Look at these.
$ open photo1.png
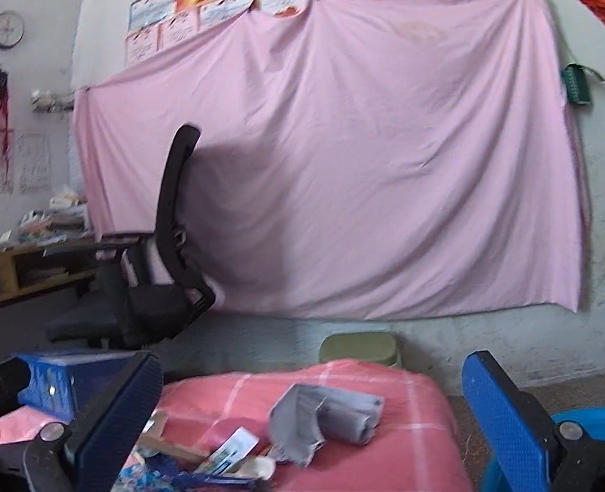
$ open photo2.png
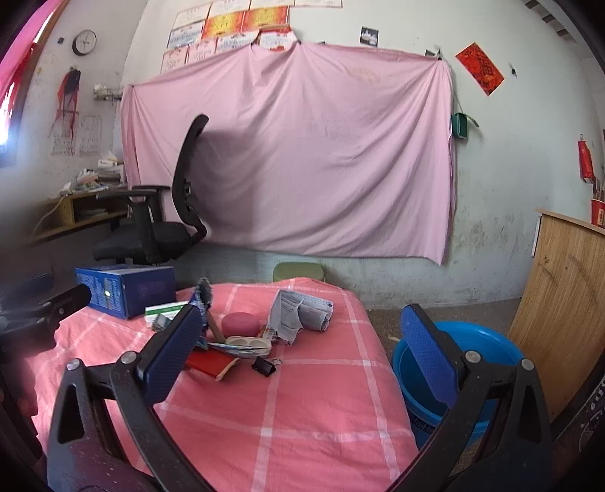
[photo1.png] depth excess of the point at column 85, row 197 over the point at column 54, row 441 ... 49 in.
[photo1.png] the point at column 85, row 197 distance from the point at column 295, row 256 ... 38 in.
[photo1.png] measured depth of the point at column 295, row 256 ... 44 in.
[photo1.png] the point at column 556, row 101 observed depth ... 31 in.
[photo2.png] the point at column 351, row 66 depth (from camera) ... 35 in.
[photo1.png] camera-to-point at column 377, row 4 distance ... 38 in.
